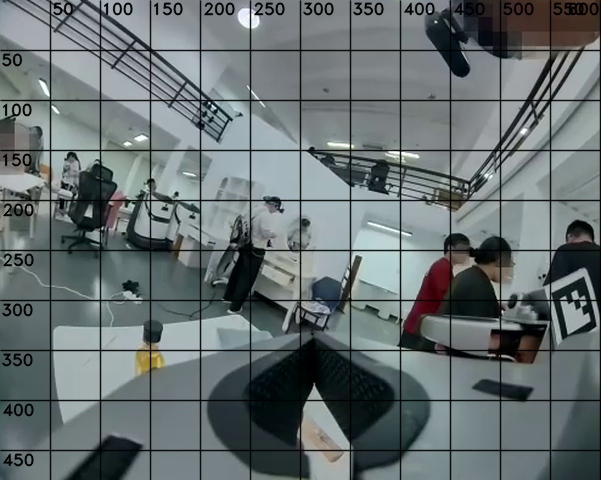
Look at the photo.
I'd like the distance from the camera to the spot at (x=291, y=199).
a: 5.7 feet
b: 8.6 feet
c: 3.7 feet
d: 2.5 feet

b: 8.6 feet

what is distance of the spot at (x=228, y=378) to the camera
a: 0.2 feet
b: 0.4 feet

a: 0.2 feet

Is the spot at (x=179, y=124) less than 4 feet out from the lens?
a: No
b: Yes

a: No

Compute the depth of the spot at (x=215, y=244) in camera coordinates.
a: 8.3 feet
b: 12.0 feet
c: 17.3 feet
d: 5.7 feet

a: 8.3 feet

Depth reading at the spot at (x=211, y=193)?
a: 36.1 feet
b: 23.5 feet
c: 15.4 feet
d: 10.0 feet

d: 10.0 feet

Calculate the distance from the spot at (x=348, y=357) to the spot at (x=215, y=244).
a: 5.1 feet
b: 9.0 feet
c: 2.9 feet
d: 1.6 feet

b: 9.0 feet

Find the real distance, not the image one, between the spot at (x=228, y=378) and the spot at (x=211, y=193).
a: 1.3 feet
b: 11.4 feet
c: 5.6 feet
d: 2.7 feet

b: 11.4 feet

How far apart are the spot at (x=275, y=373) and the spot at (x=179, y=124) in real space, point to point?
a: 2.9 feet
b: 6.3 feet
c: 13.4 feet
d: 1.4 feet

c: 13.4 feet

